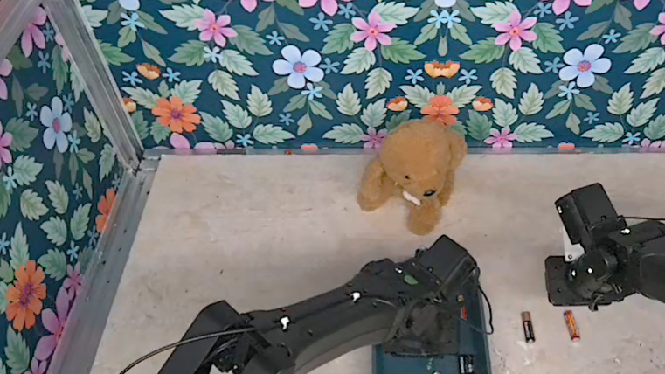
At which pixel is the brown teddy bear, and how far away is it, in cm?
(415, 166), 97.8 cm
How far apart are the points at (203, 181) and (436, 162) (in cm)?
47.7
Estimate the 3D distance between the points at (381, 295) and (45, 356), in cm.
66.2
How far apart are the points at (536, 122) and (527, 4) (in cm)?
25.6
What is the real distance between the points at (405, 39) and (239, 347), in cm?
69.3
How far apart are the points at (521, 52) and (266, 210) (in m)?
0.53
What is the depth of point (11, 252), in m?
0.92
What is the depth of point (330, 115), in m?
1.20
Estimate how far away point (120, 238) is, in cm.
114.6
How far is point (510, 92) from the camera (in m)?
1.17
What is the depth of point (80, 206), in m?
1.11
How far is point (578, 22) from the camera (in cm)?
106.3
